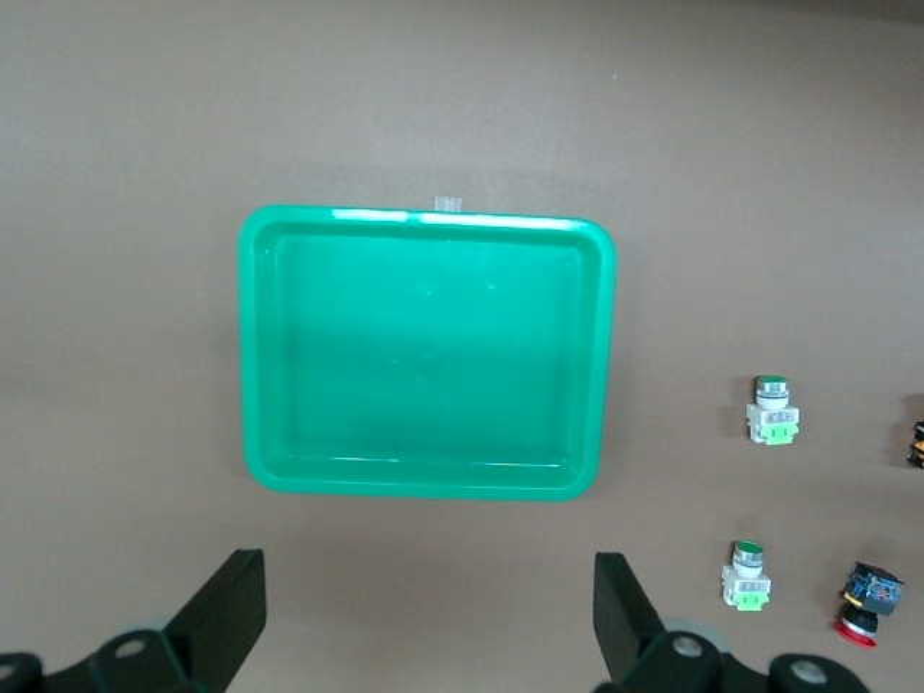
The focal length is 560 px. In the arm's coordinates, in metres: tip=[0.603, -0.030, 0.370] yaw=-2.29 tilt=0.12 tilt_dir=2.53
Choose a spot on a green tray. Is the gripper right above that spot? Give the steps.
Green tray: pixel (425, 350)
Going straight down, the gripper lands at: (450, 337)
Error right in the picture ≈ -0.025 m
Error up in the picture ≈ -0.011 m
Picture right, in the arm's axes = (cos(yaw), sin(yaw)) = (cos(-2.29), sin(-2.29)) = (-0.659, -0.752)
Picture up, in the arm's axes = (-sin(yaw), cos(yaw)) = (0.752, -0.659)
Move = error right * picture right + error up * picture up = -0.025 * (-0.659, -0.752) + (-0.011) * (0.752, -0.659) = (0.008, 0.026) m
Goal = tip + move = (0.603, -0.030) + (0.008, 0.026) = (0.611, -0.004) m
Distance to move = sqrt(0.008^2 + 0.026^2) = 0.027 m
Lined up (within 0.02 m)? 0.027 >= 0.02, so no
